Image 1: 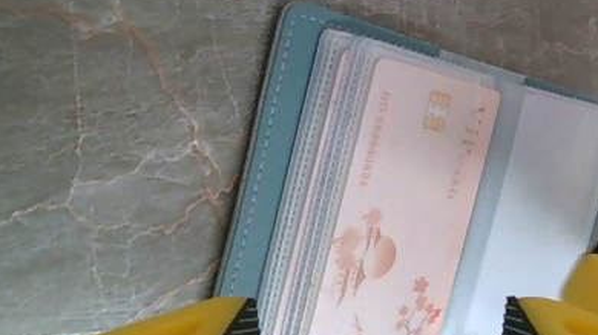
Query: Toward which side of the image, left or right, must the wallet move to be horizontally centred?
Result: Left.
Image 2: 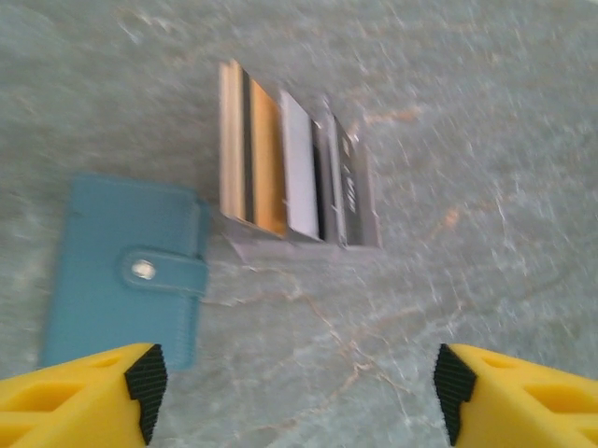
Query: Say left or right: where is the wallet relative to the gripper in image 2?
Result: Left.
